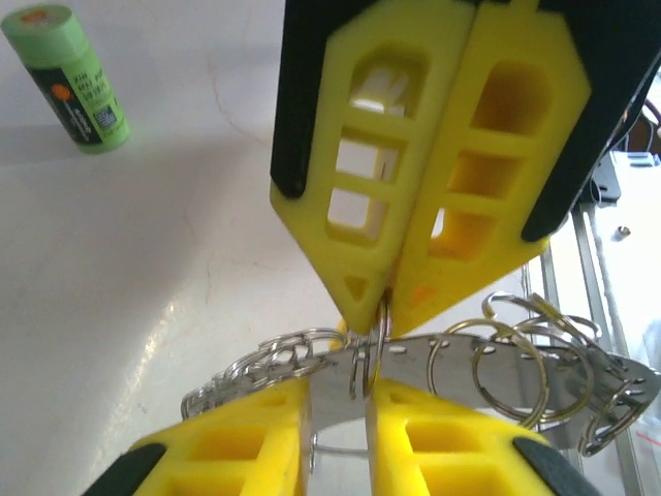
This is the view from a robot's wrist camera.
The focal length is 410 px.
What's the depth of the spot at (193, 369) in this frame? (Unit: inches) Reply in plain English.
Approximately 9.9 inches.

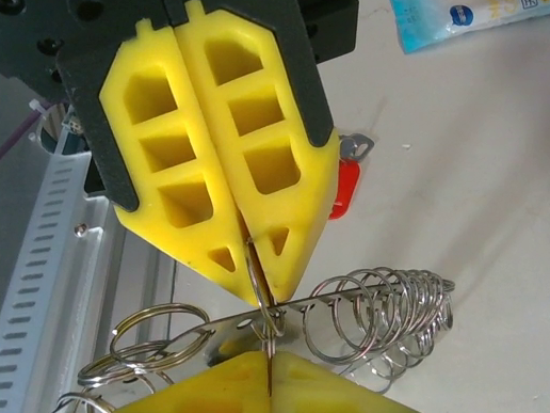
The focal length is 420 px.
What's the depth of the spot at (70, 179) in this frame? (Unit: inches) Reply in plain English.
Approximately 13.7 inches.

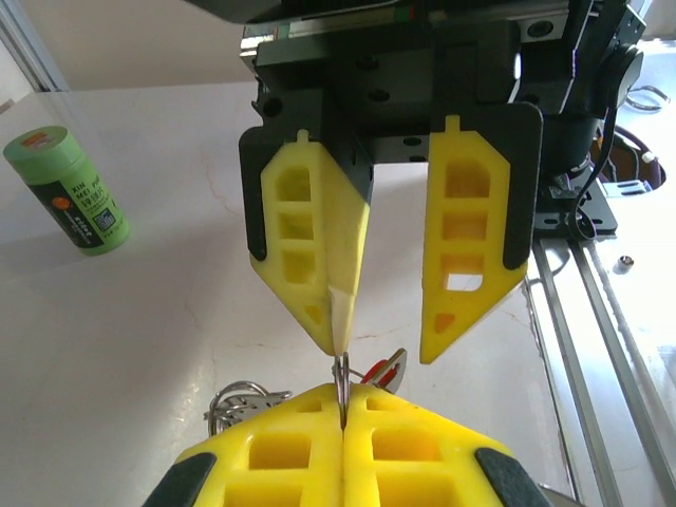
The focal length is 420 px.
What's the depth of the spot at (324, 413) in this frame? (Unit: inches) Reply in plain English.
Approximately 3.0 inches.

